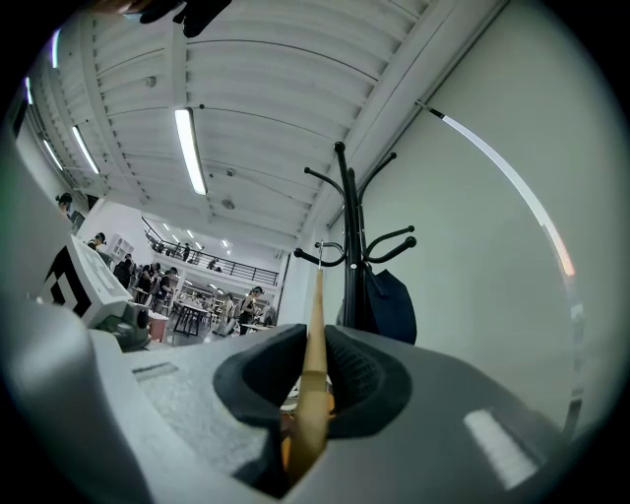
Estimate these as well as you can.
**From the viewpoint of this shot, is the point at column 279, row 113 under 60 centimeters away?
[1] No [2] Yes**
1

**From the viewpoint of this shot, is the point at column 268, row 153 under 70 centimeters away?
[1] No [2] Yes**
1

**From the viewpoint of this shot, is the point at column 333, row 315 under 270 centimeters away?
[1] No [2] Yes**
2

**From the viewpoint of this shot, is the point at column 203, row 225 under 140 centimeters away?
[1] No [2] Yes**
1

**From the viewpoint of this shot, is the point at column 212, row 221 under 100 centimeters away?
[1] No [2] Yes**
1

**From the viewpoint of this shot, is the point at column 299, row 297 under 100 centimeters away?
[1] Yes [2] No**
2

